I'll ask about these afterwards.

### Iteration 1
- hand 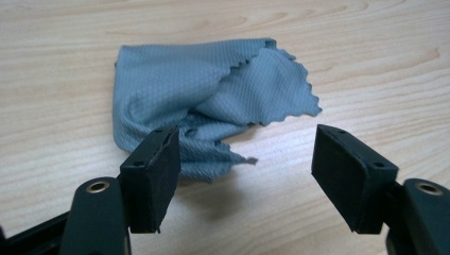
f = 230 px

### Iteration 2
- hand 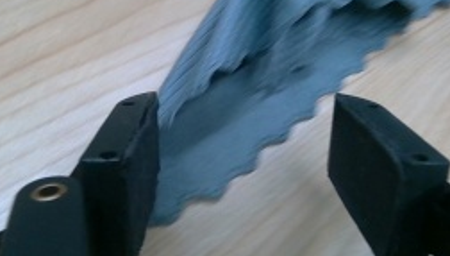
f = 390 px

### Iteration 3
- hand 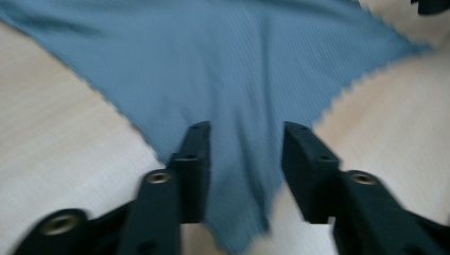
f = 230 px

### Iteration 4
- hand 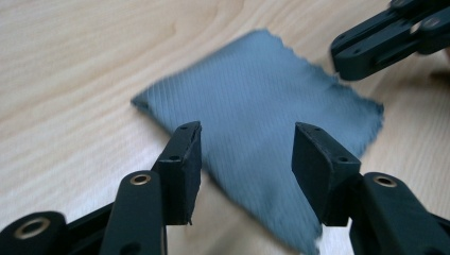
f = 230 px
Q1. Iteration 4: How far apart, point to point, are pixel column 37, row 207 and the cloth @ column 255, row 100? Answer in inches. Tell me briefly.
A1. Estimated: 4.9 in.

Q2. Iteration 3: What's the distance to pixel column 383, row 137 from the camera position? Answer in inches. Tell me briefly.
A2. Approximately 5.8 in.

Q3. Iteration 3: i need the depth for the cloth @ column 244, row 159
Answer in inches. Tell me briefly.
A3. Somewhere near 5.1 in.

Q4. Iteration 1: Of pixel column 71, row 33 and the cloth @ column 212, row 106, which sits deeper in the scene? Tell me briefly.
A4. Probably pixel column 71, row 33.

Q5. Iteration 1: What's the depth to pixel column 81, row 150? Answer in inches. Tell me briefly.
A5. Looks like 5.7 in.

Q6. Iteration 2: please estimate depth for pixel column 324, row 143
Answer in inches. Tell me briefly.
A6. 4.8 in.

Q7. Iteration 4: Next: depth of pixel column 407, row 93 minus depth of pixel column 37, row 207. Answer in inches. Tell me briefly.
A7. 3.3 in, approximately.

